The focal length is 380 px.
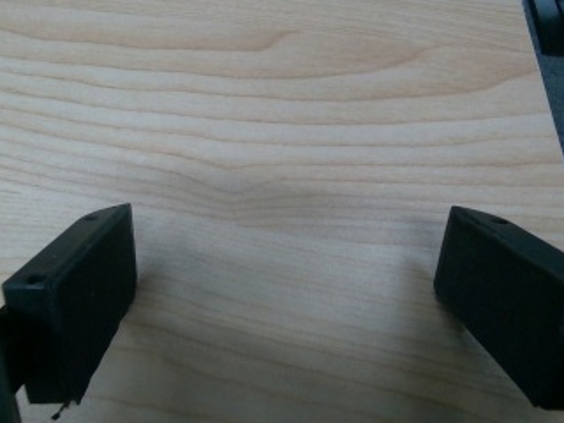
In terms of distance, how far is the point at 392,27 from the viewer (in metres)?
0.155

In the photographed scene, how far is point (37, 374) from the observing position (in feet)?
0.199

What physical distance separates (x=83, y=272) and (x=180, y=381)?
0.138 ft

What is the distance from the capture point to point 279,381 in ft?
0.310

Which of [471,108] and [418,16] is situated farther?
[418,16]

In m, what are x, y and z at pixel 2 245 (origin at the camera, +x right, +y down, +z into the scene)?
(-0.081, 0.010, 0.103)

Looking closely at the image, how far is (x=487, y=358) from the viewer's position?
10.1cm

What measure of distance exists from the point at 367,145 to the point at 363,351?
64mm

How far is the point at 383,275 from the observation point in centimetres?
10.8

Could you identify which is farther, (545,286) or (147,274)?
(147,274)

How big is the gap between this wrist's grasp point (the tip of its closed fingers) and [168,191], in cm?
3.7

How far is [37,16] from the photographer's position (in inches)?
5.76

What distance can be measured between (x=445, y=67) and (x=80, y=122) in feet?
0.434

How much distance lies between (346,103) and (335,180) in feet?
0.106

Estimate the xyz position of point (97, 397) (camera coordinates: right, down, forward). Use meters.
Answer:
(-0.045, 0.046, 0.089)

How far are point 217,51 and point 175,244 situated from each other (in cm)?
7.8

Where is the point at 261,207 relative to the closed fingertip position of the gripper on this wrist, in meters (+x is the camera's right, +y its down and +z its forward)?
(-0.005, -0.010, 0.002)

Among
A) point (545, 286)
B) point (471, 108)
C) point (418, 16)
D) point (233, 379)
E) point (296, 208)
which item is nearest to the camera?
point (545, 286)

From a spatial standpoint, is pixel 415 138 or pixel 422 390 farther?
pixel 415 138

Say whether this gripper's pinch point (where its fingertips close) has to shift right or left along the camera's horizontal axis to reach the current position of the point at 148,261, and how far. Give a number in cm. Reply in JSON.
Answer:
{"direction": "left", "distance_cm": 3.6}

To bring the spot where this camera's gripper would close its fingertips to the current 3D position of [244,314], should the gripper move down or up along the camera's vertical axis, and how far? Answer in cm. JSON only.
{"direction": "down", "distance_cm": 1.9}

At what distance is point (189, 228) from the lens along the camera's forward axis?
0.110m

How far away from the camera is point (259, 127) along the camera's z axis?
0.128 m

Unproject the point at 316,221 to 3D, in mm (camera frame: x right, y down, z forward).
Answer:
(10, 3, 114)

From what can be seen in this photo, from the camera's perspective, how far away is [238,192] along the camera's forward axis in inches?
4.57

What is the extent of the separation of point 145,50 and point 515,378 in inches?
5.85

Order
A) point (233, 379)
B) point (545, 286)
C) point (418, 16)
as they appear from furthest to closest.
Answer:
point (418, 16) > point (233, 379) > point (545, 286)
